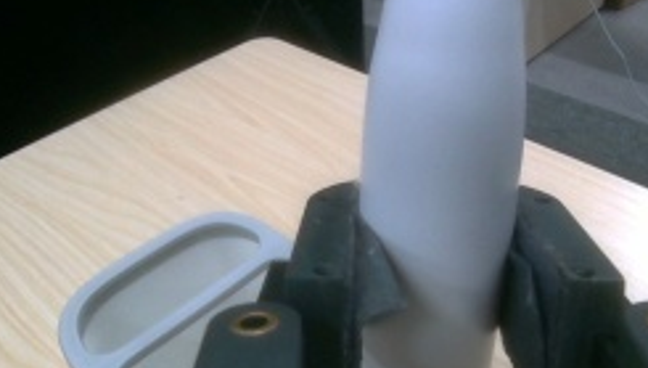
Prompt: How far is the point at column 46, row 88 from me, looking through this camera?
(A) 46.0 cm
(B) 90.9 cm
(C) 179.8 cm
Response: (B) 90.9 cm

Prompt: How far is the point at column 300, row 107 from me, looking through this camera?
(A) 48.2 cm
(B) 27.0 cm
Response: (A) 48.2 cm

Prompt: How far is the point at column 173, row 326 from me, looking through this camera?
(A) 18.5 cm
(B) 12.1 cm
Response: (A) 18.5 cm

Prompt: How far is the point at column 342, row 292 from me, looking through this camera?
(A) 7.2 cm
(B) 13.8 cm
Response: (A) 7.2 cm

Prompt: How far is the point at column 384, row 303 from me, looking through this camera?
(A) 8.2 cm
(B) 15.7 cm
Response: (A) 8.2 cm

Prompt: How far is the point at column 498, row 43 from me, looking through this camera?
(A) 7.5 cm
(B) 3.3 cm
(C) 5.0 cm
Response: (A) 7.5 cm

